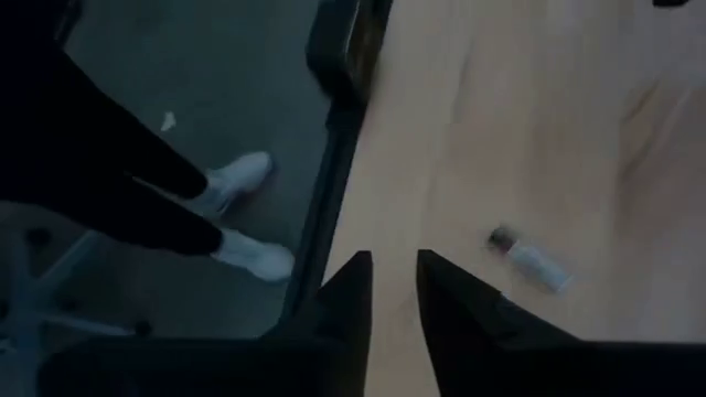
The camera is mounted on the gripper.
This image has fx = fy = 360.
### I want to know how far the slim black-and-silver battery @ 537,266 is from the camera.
Around 18.9 cm.

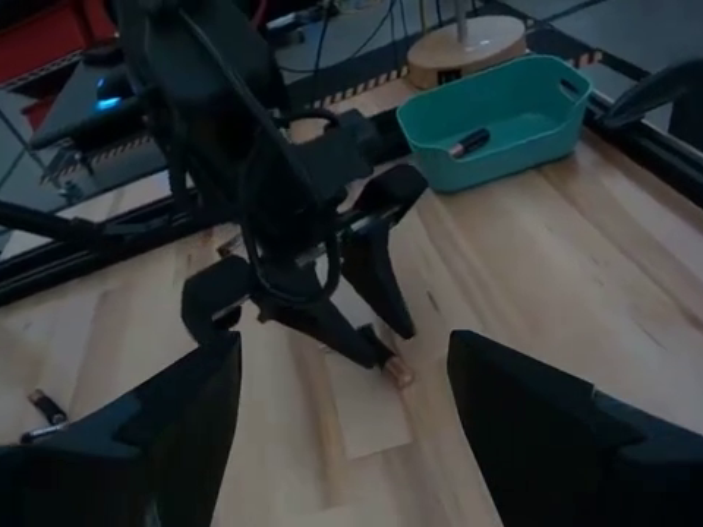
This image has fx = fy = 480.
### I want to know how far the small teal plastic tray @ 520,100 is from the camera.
Around 47.3 cm.

